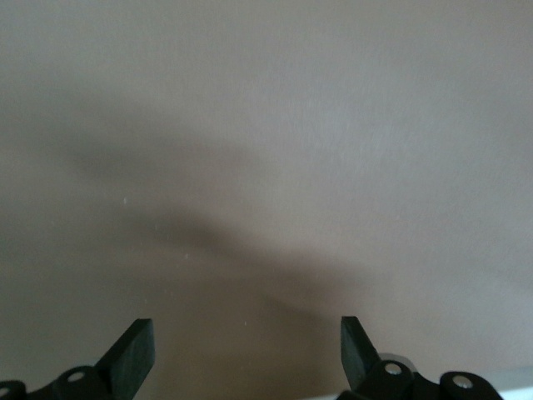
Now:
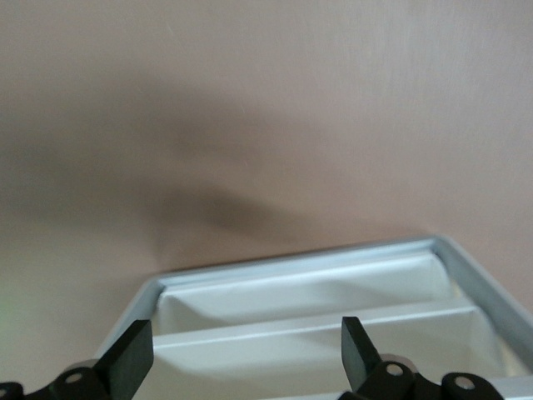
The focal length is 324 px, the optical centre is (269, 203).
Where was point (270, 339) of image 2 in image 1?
out of view
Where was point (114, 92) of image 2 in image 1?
[120, 305]
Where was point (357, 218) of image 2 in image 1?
out of view
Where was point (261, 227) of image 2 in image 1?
out of view
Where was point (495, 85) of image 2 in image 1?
[453, 322]
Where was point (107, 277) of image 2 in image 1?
out of view
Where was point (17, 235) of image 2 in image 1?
out of view
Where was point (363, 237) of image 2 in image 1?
out of view
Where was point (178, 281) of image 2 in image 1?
out of view
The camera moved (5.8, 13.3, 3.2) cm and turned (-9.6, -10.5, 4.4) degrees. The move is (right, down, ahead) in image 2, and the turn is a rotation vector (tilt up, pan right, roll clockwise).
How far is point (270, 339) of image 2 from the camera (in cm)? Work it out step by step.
In image 1: out of view, so can't triangulate
Estimated depth ≈ 22.1 cm
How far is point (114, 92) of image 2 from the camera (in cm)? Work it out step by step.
In image 1: (120, 305)
Lens distortion: small
With the camera's turn undone = (120, 305) rotated by (9.6, 10.5, -4.4) degrees = (197, 251)
Parallax in y = 251 - 92 = 159 px
Pixels from centre = 251 - 203 = 48 px
Depth = (focal length * move down - pixels from centre * move ahead) / parallax = (324 * 13.3 - 48 * 3.2) / 159 = (4309.2 - 153.6) / 159 = 4155.6 / 159 = 26.1 cm
